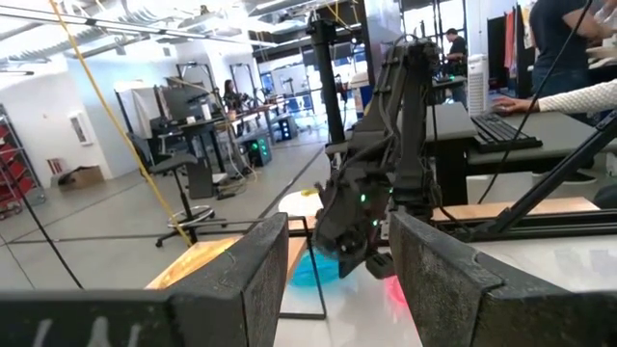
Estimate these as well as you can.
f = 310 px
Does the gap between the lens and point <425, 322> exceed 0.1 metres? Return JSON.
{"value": false}
